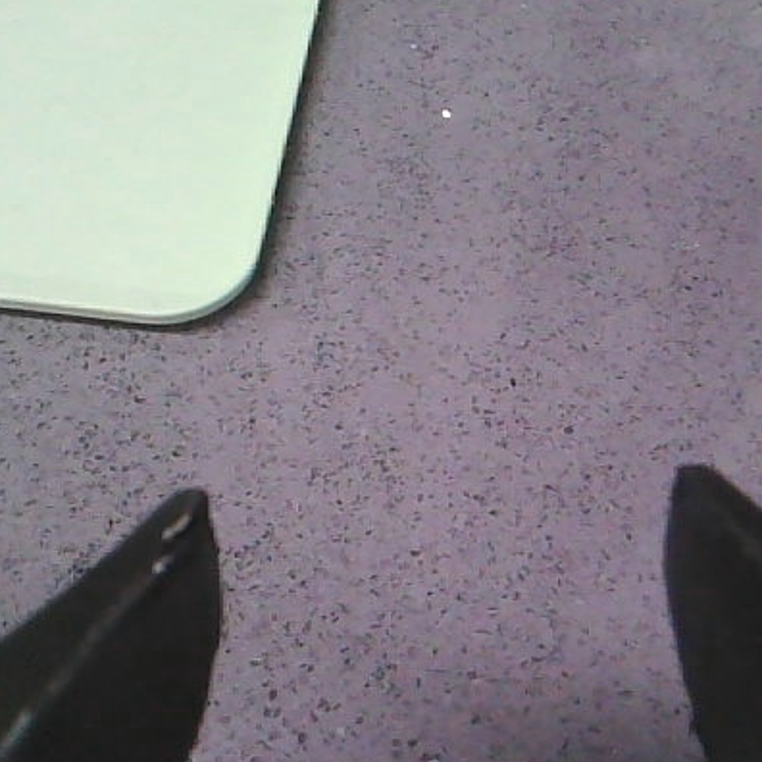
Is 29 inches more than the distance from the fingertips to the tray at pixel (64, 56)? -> Yes.
